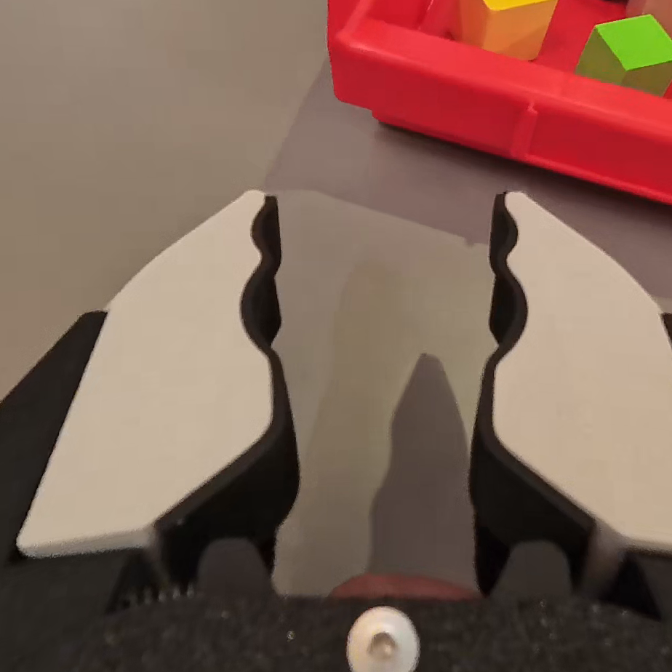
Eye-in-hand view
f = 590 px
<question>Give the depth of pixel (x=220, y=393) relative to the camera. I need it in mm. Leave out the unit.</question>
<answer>81</answer>
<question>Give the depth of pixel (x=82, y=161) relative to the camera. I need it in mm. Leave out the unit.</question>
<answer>216</answer>
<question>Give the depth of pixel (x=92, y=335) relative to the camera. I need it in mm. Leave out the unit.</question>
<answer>91</answer>
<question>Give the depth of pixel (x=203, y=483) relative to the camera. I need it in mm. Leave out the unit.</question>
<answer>72</answer>
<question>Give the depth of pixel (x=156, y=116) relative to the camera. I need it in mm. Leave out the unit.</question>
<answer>223</answer>
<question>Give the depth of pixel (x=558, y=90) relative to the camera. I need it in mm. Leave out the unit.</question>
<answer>155</answer>
